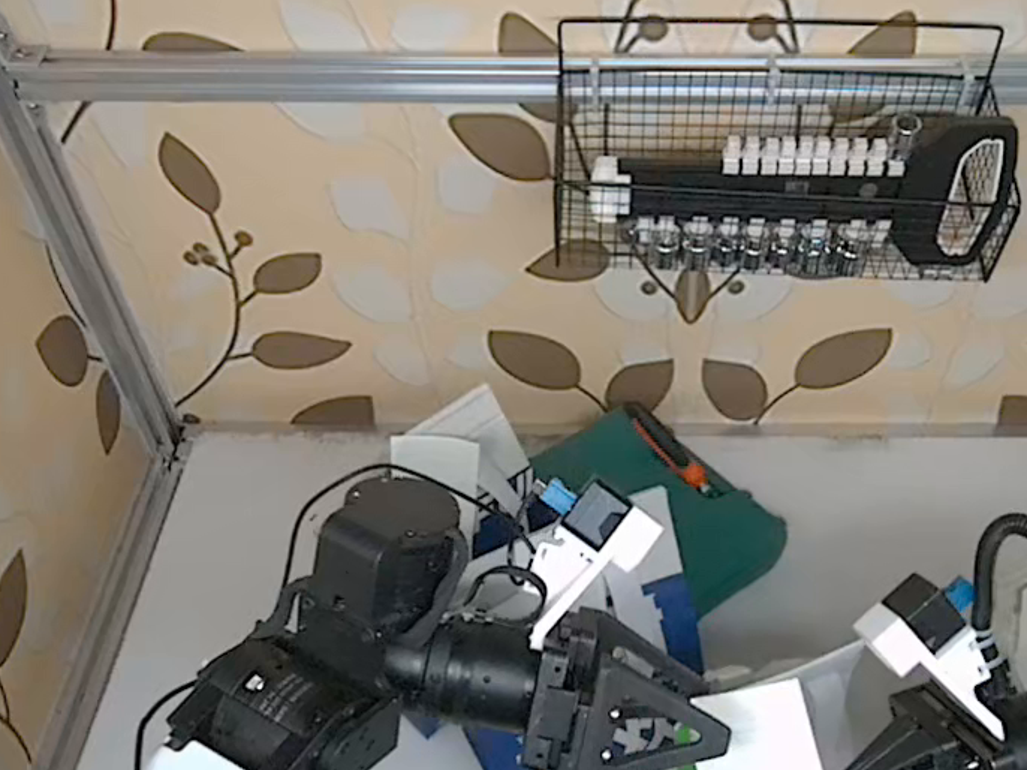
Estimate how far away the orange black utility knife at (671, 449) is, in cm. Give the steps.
Physical size ≈ 13.0 cm
Opposite edges: (626, 404), (716, 494)
Apparent size = √((716 - 626)² + (494 - 404)²) = 127 px
Focal length ≈ 1100 px
Distance = focal length · physical size / apparent size = 1100 · 13.0 / 127 = 112.6 cm
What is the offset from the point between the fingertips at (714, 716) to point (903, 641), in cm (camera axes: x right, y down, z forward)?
9.5, -4.3, -2.6
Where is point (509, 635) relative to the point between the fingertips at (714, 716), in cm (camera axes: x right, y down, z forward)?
-10.8, -4.6, -2.3
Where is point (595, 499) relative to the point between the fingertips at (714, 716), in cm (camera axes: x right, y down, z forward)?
-6.4, -11.6, -3.3
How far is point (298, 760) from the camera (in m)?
0.48
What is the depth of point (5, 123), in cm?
94.8
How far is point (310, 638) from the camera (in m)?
0.54
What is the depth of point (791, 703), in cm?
59.4
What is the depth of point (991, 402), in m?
1.24
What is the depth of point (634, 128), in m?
0.95
